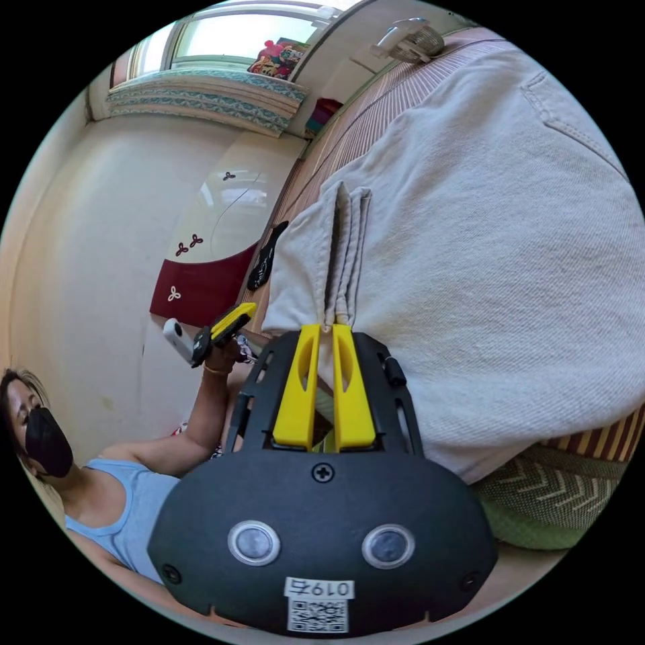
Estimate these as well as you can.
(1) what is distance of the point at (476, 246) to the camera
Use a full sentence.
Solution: Measured from the camera, the point at (476, 246) is 10.6 centimeters away.
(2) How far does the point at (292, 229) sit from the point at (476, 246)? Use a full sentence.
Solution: The point at (476, 246) and the point at (292, 229) sit about 41.8 centimeters from each other.
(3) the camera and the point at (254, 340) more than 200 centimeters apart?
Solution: No
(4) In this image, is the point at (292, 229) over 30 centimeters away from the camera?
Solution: Yes
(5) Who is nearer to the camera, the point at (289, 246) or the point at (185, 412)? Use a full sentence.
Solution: Of the point at (289, 246) and the point at (185, 412), nearest the camera position is the point at (289, 246).
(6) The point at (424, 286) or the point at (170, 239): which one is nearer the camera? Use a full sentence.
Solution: Between the point at (424, 286) and the point at (170, 239), the one closer to the camera is the point at (424, 286).
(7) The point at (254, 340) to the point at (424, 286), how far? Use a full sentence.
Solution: The vector from the point at (254, 340) to the point at (424, 286) has a length of 92.3 centimeters.
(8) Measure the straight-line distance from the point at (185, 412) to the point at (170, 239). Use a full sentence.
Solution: The direct distance between the point at (185, 412) and the point at (170, 239) works out to 165.2 centimeters.
